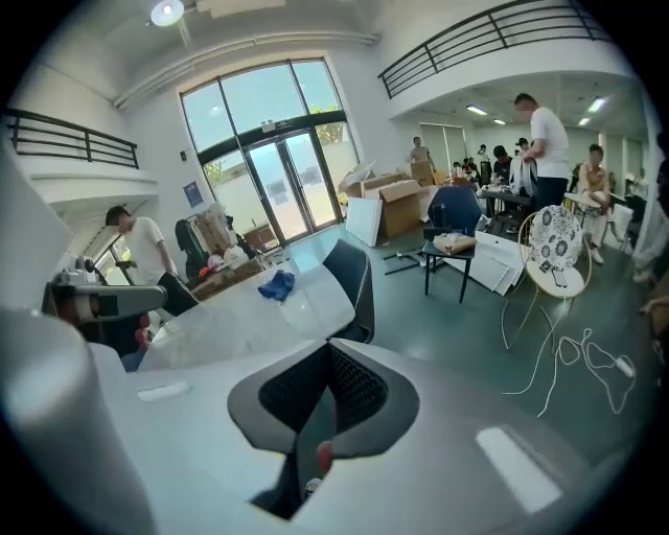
Tell me how far into the scene point 189,204 sits, measured from the camera. (Unit: m) Leave out the unit. -> 2.33
Tell me how far into the scene point 221,212 sits, measured from the camera. (Unit: m) Leave out the unit. -> 2.42
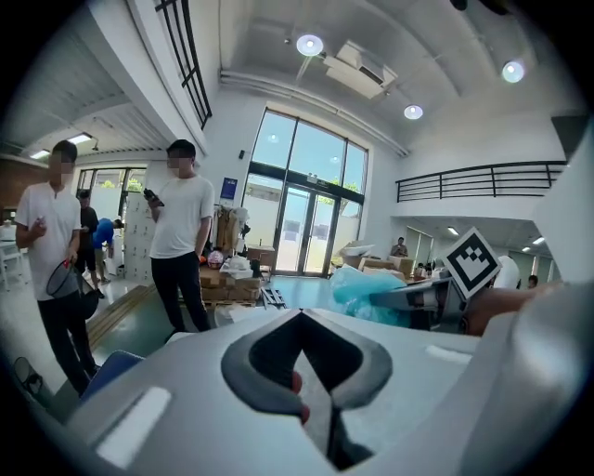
Tell me how far into the scene point 290,257 sits, measured from the camera. (Unit: m) Leave out the unit. -> 3.57
Tell me how far into the scene point 368,253 sits, measured from the camera. (Unit: m) Leave out the unit. -> 3.13
